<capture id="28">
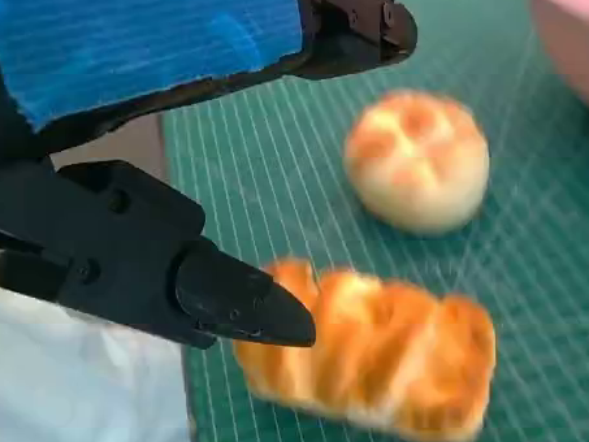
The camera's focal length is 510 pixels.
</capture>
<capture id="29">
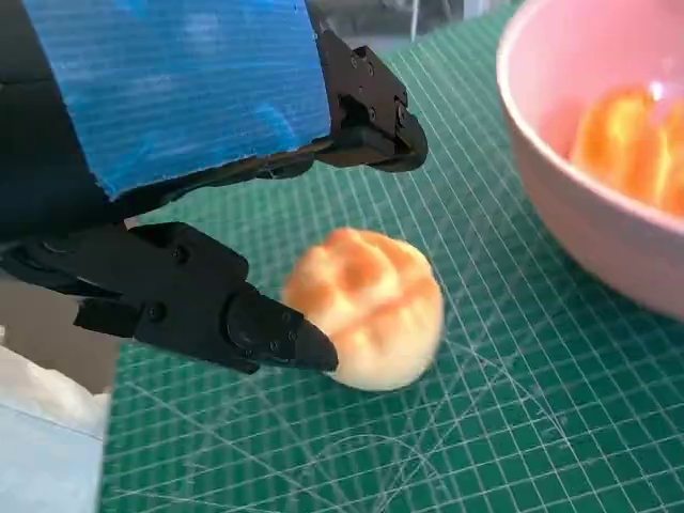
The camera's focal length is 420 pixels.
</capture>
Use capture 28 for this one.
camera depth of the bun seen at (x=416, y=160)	247 mm
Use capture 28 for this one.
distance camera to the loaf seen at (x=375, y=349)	187 mm
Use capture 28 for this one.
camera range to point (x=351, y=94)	349 mm
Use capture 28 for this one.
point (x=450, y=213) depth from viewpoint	251 mm
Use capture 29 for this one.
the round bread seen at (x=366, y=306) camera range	170 mm
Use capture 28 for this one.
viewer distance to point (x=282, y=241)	291 mm
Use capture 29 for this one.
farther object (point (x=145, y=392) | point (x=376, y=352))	point (x=145, y=392)
